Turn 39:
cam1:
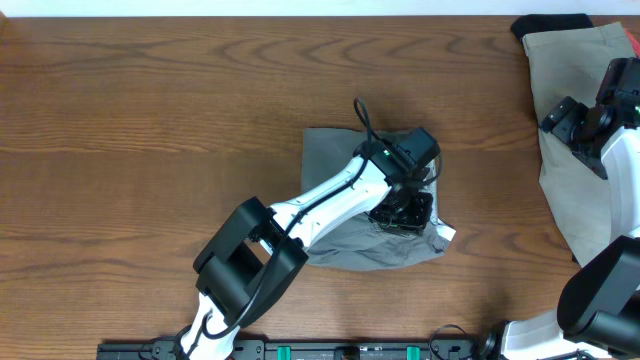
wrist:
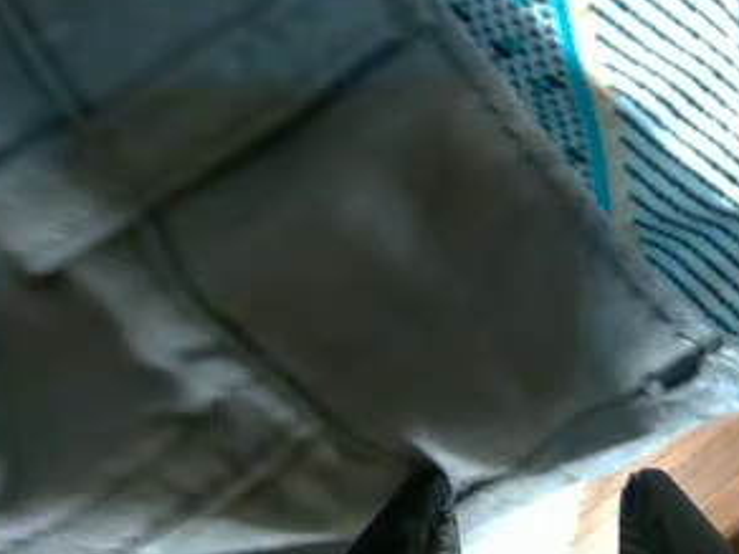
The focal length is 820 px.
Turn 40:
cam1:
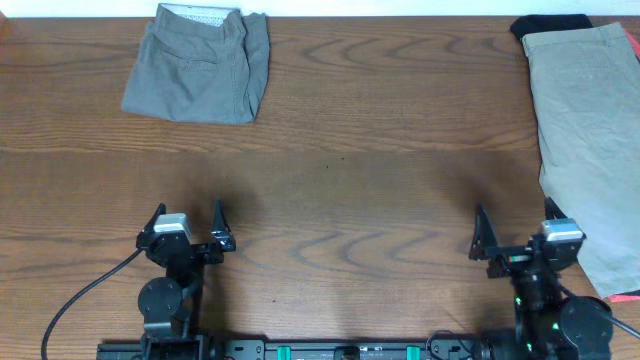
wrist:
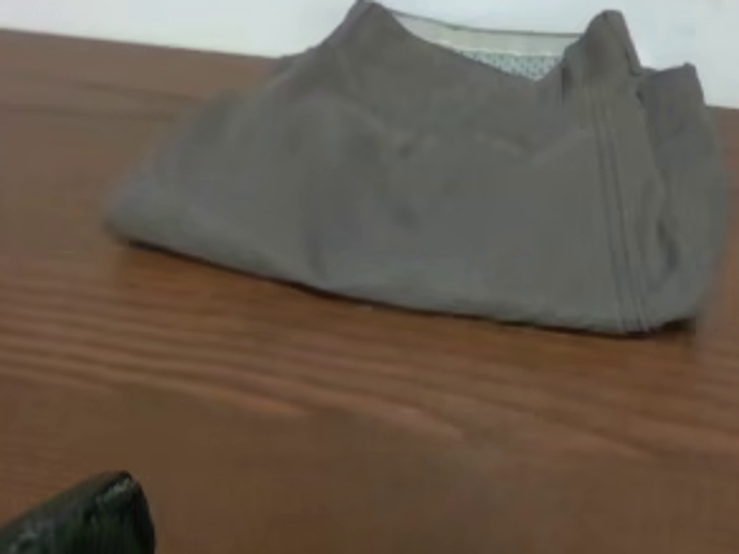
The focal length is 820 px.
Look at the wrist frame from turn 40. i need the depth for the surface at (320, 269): ~39.0 cm
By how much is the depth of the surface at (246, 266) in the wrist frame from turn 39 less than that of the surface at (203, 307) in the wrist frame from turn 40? 30.1 cm
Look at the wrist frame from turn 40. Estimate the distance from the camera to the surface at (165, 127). ~53.3 cm
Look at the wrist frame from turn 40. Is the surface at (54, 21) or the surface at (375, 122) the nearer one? The surface at (375, 122)
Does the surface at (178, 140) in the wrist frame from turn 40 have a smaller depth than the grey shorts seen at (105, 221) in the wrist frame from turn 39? Nope
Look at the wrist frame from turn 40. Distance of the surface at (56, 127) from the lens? ~53.4 cm
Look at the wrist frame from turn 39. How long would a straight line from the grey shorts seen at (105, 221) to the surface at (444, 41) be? ~3.7 cm
